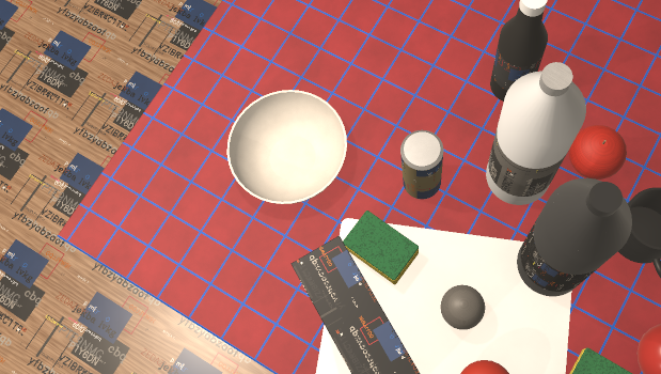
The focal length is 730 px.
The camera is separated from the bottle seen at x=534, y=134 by seventy-eight centimetres.
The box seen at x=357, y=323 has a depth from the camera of seventy-six centimetres.
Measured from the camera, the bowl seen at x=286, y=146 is one hundred six centimetres away.
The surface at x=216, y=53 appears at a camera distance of one hundred thirteen centimetres.
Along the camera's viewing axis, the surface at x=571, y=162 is ninety-eight centimetres out.
